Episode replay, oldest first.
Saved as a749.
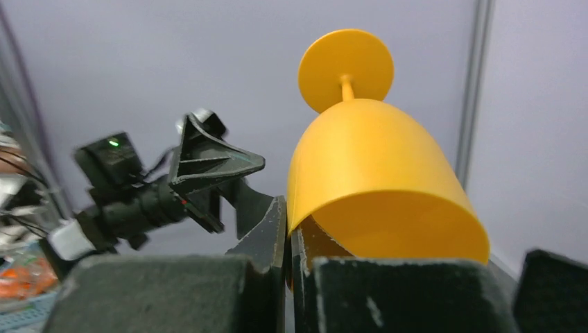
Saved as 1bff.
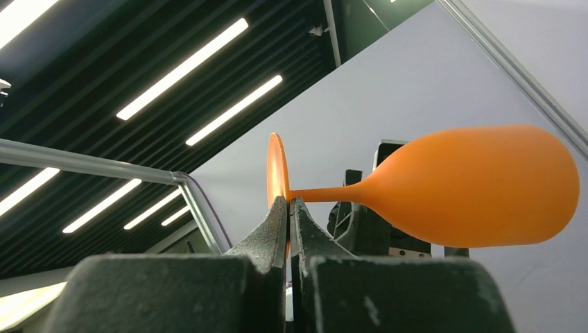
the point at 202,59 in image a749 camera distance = 61.9 centimeters
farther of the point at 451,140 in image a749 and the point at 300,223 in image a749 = the point at 451,140 in image a749
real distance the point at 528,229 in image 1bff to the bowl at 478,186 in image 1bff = 3.2 centimeters
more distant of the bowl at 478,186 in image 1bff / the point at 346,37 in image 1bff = the point at 346,37 in image 1bff
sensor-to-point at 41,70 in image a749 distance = 56.3 centimeters
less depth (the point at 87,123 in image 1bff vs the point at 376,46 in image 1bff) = the point at 376,46 in image 1bff
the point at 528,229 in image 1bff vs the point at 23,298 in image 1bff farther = the point at 23,298 in image 1bff
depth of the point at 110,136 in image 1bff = 225.9 centimeters
